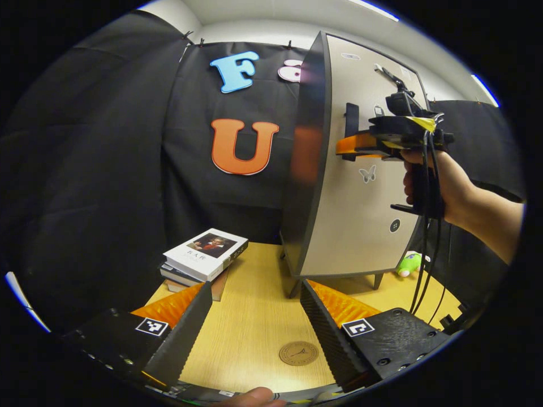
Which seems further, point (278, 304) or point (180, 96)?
point (180, 96)

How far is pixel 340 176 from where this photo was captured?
0.354 metres

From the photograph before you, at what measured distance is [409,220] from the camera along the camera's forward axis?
0.398 m

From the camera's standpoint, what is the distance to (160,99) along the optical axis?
562 mm

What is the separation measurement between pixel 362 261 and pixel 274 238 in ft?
1.616

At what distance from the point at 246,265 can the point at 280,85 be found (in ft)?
3.077

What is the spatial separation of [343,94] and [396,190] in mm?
284

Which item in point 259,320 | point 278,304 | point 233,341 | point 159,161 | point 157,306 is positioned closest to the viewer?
point 157,306

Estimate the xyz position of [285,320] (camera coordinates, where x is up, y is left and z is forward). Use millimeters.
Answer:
(-338, -41, 369)

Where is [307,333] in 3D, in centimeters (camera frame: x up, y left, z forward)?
(-35.7, -9.5, 32.4)

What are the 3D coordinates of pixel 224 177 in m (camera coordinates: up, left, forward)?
(0.129, 0.207, 0.770)

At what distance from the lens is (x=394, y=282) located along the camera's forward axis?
1.727 feet

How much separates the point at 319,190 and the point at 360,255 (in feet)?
0.744

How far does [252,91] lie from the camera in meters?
0.709

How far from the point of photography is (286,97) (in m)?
0.731

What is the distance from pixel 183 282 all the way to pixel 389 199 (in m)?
0.584

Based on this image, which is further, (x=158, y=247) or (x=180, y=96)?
(x=158, y=247)

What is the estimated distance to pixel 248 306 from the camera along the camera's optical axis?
0.411m

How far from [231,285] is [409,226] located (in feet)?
1.847

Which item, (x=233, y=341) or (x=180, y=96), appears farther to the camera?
(x=180, y=96)

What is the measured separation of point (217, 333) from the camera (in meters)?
0.294

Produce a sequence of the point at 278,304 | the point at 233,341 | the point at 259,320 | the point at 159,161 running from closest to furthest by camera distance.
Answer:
the point at 233,341 → the point at 259,320 → the point at 278,304 → the point at 159,161

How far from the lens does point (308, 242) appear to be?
38.8cm
